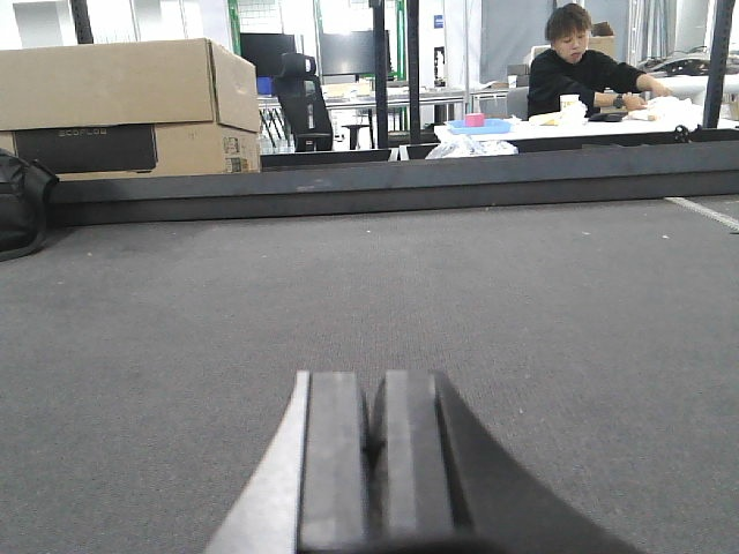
depth of the spot at pixel 532,499	7.7 cm
further back: the spot at pixel 60,498 or the spot at pixel 658,114	the spot at pixel 658,114
viewer distance to the spot at pixel 698,312	51.5 cm
the spot at pixel 639,473 camera range	32.6 cm
Euclidean the spot at pixel 60,498–the spot at pixel 377,466	32.9 cm
